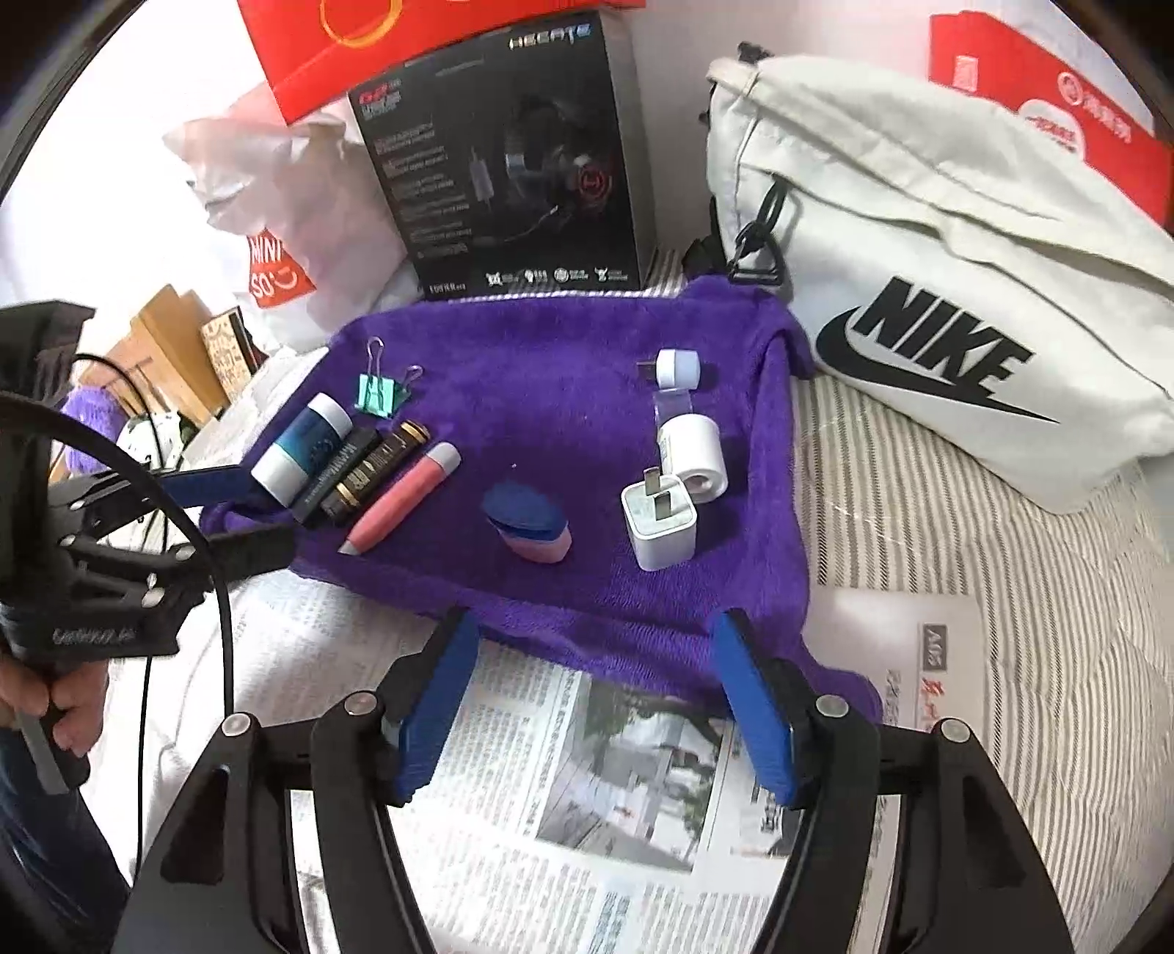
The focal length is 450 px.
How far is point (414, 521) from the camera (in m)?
0.227
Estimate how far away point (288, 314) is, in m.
0.328
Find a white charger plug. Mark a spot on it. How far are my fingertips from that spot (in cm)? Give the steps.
Where the fingertips would meet: at (601, 624), depth ≈ 12.9 cm
White charger plug: at (658, 505), depth ≈ 17.7 cm
Forward = object depth - fingertip depth = 17.7 - 12.9 = 4.8 cm
Right of the fingertips ≈ 2.3 cm
Down from the fingertips ≈ -3.5 cm
Total distance = √(forward² + right² + down²) = √(4.8² + 2.3² + (-3.5)²) = 6.4 cm
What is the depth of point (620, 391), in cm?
25.9
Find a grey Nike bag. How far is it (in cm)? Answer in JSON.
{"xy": [955, 312], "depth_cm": 14.7}
